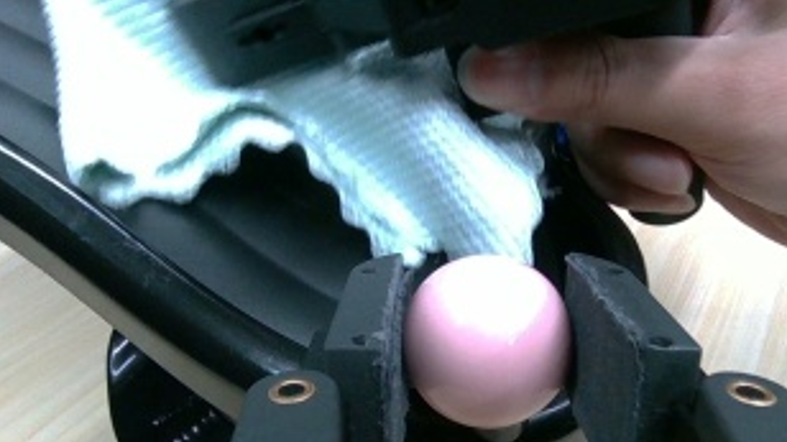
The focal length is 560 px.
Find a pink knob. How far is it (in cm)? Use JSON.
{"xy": [486, 338], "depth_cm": 8.0}
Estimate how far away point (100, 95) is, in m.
0.134
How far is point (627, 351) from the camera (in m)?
0.071
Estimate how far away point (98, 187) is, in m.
0.115
